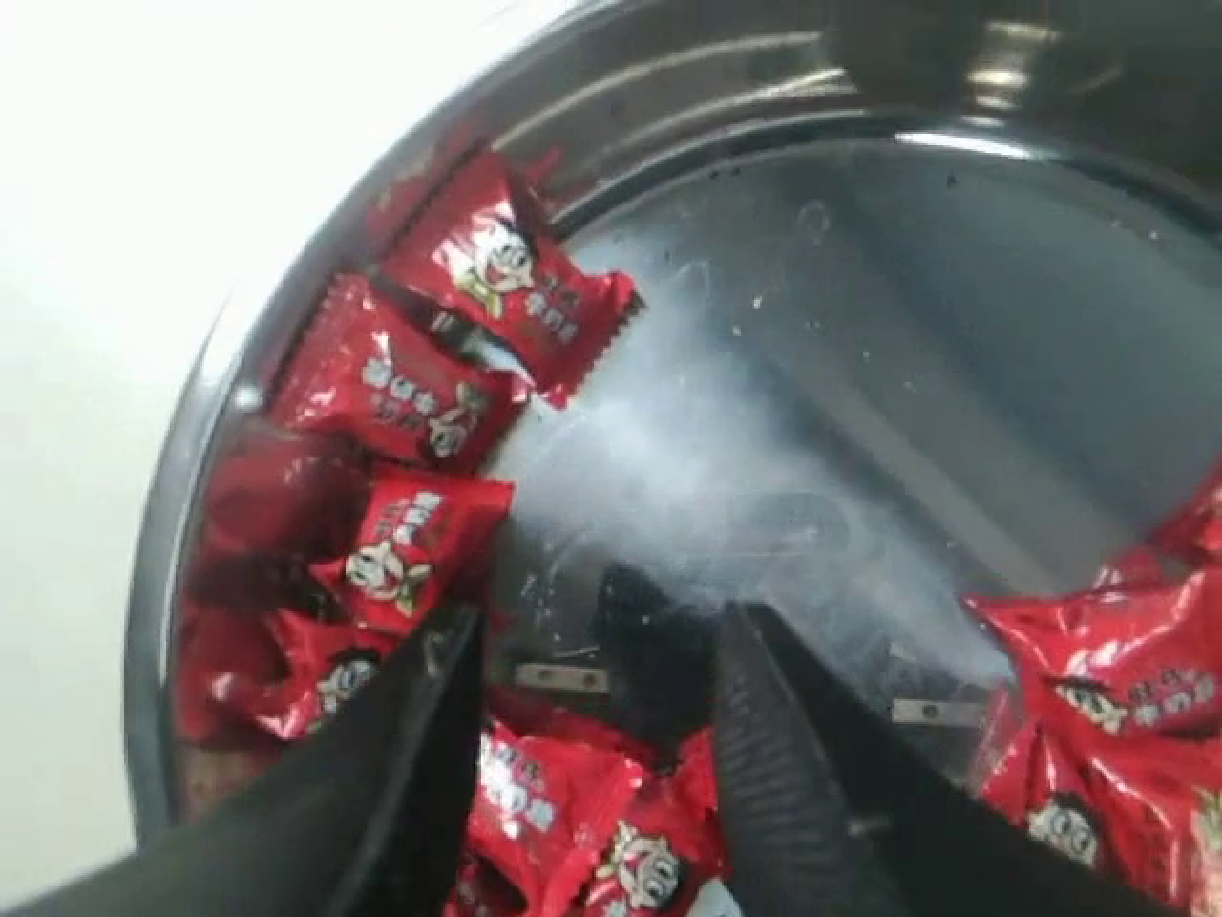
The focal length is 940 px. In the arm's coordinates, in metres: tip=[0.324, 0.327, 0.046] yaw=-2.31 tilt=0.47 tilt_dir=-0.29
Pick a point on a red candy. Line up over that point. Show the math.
Red candy: at (371, 381)
Spot straight below the gripper: (663, 610)
Error right in the image ≈ -0.049 m
Error up in the image ≈ 0.040 m
Image right, in the arm's axes = (cos(yaw), sin(yaw)) = (cos(-2.31), sin(-2.31)) = (-0.674, -0.739)
Image up, in the arm's axes = (-sin(yaw), cos(yaw)) = (0.739, -0.674)
Move = error right × image right + error up × image up = -0.049 × (-0.674, -0.739) + 0.040 × (0.739, -0.674) = (0.063, 0.009) m
New position = tip + move = (0.324, 0.327) + (0.063, 0.009) = (0.387, 0.336) m
Distance to move = √(0.063² + 0.009²) = 0.064 m
Lined up to begin with (within 0.02 m)? 0.064 ≥ 0.02, so no
